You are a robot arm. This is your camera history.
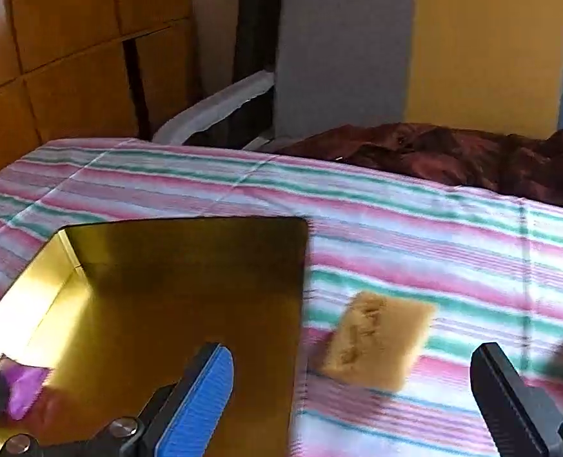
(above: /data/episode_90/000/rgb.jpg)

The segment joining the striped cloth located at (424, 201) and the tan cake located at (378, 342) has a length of 0.238 m.
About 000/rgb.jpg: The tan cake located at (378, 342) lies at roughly 0.247 m from the camera.
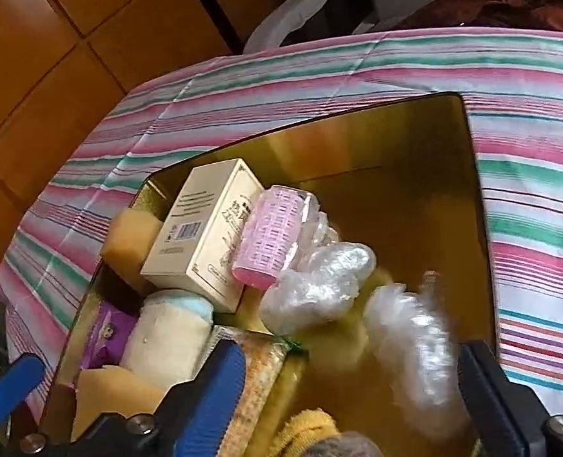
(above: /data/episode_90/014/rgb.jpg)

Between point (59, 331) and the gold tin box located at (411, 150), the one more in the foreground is the gold tin box located at (411, 150).
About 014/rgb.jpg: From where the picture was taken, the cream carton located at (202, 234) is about 0.247 m away.
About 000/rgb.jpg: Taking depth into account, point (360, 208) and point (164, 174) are 0.300 m apart.
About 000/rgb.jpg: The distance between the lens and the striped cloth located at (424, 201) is 0.434 m.
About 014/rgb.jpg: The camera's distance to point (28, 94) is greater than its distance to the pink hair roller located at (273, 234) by 0.505 m.
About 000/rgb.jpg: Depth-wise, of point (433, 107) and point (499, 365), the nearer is point (499, 365).
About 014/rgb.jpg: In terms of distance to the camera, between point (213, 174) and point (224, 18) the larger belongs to point (224, 18).
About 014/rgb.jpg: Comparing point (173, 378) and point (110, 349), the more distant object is point (110, 349).
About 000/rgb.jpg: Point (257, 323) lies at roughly 0.313 m from the camera.
